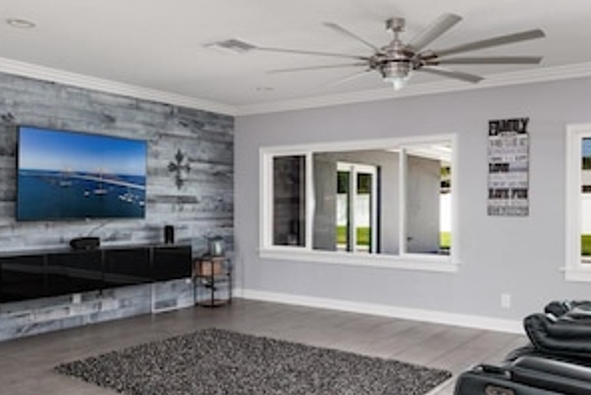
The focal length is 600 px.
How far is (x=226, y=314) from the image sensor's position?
683 centimetres

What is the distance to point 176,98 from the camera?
23.4 feet

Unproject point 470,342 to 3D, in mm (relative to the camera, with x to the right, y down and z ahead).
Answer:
(1591, 1339, 5565)

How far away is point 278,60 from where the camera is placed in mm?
5455

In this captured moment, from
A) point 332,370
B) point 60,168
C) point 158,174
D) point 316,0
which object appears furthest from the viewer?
point 158,174

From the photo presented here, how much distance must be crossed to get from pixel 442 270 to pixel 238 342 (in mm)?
2384

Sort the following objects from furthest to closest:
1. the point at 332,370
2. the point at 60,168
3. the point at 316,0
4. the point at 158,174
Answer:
the point at 158,174, the point at 60,168, the point at 332,370, the point at 316,0

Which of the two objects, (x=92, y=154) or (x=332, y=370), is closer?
(x=332, y=370)

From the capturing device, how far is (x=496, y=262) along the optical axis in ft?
20.1

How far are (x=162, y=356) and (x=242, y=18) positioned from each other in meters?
2.75

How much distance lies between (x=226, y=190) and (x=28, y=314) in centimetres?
315

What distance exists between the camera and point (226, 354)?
4949 mm

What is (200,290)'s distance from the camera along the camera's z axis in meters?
7.65

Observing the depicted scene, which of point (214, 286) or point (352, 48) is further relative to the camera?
point (214, 286)

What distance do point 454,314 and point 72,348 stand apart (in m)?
3.83

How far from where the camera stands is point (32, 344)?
209 inches

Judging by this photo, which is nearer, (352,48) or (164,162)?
(352,48)

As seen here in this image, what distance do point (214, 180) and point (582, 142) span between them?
14.1 feet

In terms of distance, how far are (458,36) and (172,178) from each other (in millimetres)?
3793

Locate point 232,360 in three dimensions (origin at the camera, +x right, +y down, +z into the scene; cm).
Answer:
(-52, 132, 476)

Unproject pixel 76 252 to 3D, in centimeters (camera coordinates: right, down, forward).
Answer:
(-213, 53, 564)

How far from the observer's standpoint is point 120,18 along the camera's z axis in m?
4.21

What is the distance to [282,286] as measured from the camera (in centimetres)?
766
